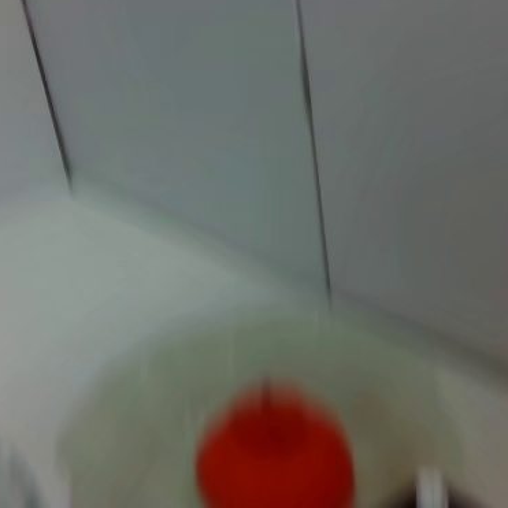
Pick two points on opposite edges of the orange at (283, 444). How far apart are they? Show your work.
True size ≈ 8.2 cm
Endpoints: (200, 444), (348, 444)
Size in pixels = 348 − 200 = 148 px
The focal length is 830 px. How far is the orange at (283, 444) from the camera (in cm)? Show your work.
Distance from the camera = focal length × true size / size in pixels = 830 × 8.2 / 148 = 46.0 cm
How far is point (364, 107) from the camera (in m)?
0.543
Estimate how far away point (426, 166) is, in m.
0.528
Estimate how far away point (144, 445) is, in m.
0.494
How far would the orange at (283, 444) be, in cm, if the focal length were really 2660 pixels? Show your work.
Distance from the camera = focal length × true size / size in pixels = 2660 × 8.2 / 148 = 147.4 cm
